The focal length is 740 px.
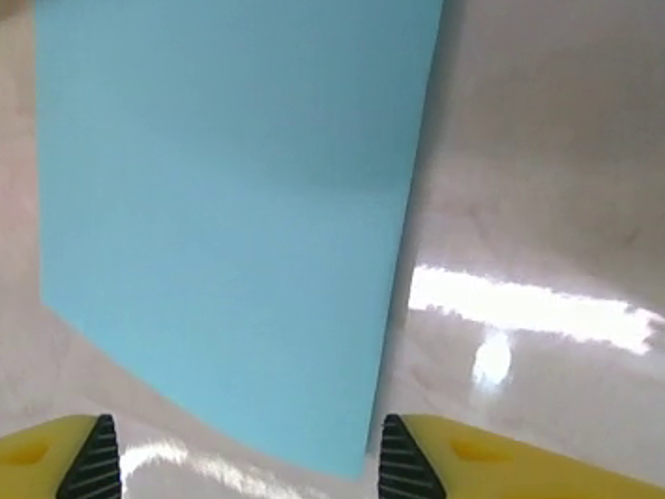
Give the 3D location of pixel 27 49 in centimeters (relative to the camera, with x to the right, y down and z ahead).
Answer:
(-7.0, -4.6, 15.9)

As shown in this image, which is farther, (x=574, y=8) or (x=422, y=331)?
(x=422, y=331)

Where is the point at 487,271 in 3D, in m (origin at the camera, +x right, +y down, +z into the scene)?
(0.025, 0.003, 0.126)

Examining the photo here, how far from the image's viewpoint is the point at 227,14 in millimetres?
130

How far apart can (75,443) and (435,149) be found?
0.237 feet

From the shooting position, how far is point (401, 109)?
0.122 metres

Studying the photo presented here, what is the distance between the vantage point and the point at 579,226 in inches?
4.57

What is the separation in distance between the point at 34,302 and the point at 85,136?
0.057m

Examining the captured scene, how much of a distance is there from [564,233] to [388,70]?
0.037m

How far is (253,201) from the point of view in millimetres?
144

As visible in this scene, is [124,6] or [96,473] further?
[124,6]

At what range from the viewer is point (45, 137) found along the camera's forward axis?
16.6 centimetres

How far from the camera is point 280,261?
146mm

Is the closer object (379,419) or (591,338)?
(591,338)

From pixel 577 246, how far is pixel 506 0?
38 millimetres

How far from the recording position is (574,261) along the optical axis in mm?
119

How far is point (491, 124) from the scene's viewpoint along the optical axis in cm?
11.6

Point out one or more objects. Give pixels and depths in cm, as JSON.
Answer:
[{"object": "sheet", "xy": [246, 59], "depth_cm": 13.2}]
